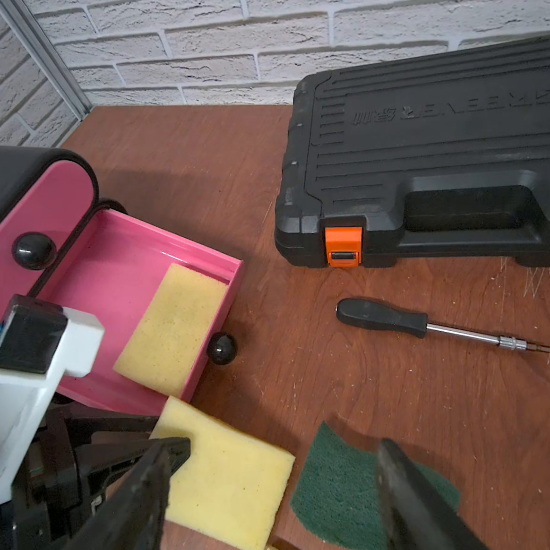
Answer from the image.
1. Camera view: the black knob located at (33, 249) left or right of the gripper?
Left, as far as I can tell.
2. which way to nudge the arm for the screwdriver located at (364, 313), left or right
Pretty sure it's right.
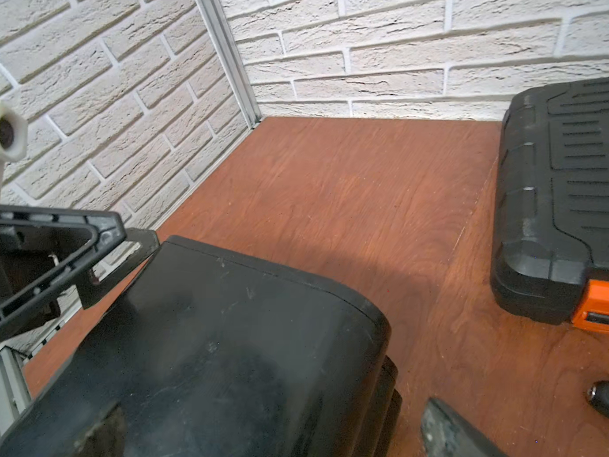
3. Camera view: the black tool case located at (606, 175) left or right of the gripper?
Right, as far as I can tell.
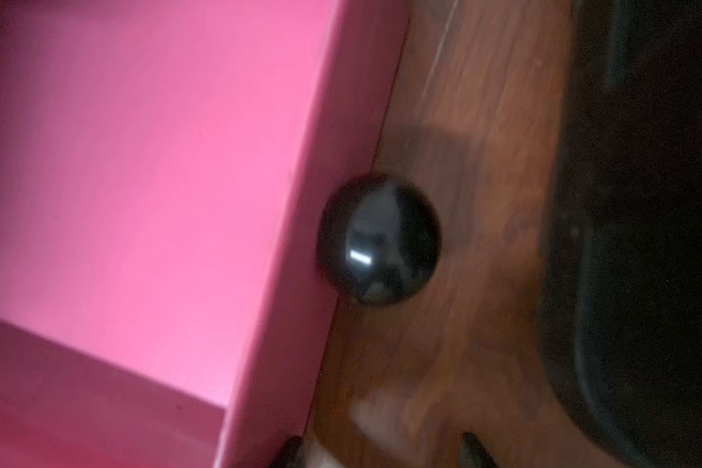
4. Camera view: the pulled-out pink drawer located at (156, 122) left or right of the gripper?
Left, as far as I can tell.
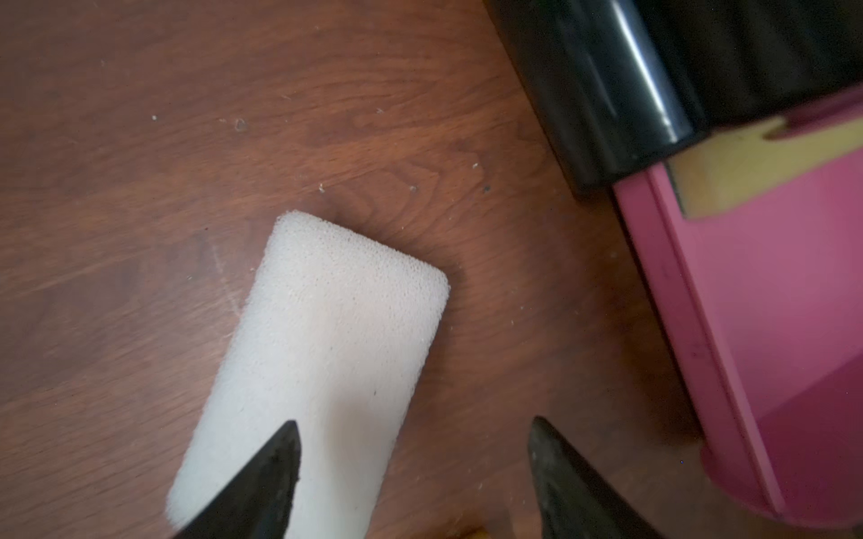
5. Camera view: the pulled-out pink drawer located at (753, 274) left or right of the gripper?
Right, as far as I can tell.
